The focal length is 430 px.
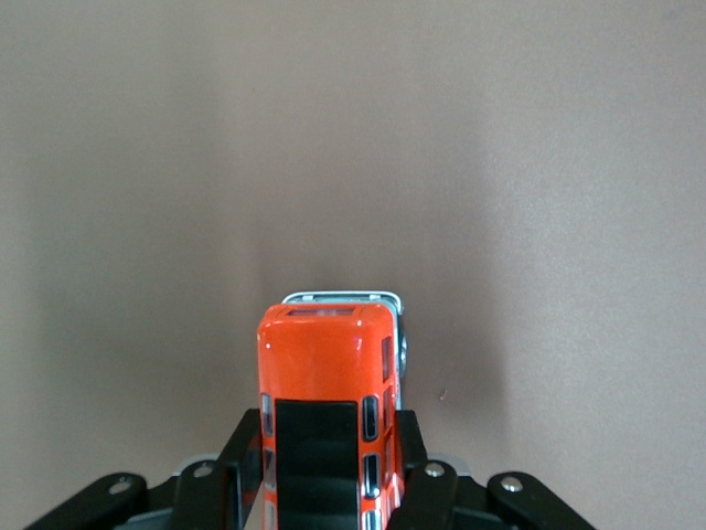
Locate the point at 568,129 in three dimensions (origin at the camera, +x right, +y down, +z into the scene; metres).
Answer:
(0.082, -0.054, 0.164)

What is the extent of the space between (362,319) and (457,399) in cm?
7.0

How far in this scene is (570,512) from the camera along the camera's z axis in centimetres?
9.6

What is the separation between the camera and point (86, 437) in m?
0.22

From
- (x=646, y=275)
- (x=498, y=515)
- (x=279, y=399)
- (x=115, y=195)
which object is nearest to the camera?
(x=498, y=515)

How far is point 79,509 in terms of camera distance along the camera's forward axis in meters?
0.10

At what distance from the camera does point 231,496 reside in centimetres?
12.0

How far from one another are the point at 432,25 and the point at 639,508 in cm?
20.6

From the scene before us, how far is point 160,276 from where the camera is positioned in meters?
0.21

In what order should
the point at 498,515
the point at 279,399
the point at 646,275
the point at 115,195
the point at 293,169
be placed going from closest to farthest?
1. the point at 498,515
2. the point at 279,399
3. the point at 646,275
4. the point at 293,169
5. the point at 115,195

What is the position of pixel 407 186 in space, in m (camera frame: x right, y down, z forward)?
(0.021, -0.035, 0.179)

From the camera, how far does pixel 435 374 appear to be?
0.18 metres

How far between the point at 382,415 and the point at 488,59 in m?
0.14

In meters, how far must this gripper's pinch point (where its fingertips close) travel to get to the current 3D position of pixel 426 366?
0.05

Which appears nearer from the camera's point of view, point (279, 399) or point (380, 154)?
point (279, 399)

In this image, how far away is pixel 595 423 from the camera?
16.4 centimetres

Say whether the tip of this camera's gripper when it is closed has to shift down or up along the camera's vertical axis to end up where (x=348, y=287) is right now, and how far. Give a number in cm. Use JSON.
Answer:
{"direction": "up", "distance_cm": 5.5}

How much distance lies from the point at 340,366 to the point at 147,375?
0.424 ft

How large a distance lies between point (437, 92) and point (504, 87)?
0.086 ft

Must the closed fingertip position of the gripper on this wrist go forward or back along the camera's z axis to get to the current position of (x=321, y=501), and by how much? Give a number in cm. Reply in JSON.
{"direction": "back", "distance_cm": 3.5}

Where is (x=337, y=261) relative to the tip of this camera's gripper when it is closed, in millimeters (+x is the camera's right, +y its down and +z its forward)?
(2, -66, 23)

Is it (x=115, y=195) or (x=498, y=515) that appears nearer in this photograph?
(x=498, y=515)

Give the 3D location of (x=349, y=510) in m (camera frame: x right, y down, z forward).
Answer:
(-0.002, 0.073, 0.128)

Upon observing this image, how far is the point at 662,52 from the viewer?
0.510ft

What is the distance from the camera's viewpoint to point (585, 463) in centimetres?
16.6

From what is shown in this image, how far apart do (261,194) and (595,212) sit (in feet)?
0.45
